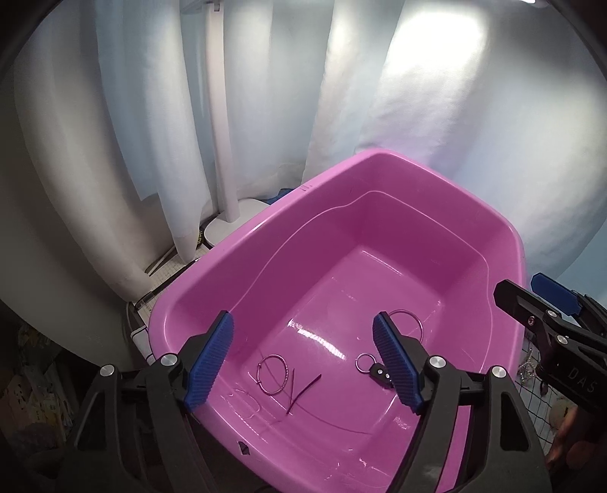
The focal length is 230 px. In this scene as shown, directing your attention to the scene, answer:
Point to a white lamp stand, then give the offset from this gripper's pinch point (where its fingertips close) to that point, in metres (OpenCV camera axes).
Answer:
(224, 152), offset (-0.118, -0.185, 0.178)

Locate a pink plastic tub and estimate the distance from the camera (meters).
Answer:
(235, 243), 0.172 meters

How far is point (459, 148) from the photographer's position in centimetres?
24.2

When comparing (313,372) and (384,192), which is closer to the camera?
(313,372)

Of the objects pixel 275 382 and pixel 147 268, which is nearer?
pixel 275 382

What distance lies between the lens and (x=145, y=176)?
0.268 m

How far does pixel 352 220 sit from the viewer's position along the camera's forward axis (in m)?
0.338

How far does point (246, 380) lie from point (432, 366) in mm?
264

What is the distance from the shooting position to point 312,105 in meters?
0.358

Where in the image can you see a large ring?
(408, 322)

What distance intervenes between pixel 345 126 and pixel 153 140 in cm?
27.6

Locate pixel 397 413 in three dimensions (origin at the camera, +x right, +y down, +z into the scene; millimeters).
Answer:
(126, 216, 240)

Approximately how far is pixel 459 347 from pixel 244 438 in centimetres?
25.3

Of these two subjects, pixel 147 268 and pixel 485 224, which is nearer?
pixel 485 224

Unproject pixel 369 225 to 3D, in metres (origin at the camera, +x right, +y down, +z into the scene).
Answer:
(0.110, -0.047, 0.374)

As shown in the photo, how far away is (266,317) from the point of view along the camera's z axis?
274mm

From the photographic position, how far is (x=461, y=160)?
26.3 centimetres

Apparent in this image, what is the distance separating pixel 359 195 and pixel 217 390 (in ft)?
0.948

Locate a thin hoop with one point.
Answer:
[272, 374]

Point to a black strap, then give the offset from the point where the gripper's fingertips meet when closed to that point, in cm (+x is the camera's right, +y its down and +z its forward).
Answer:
(374, 366), offset (9.7, 11.9, 15.0)

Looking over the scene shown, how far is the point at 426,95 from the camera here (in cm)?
20.1

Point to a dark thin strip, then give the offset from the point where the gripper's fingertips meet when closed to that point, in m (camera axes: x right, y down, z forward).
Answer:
(304, 389), offset (0.001, 0.140, 0.132)

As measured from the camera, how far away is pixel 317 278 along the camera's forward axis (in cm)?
34.9
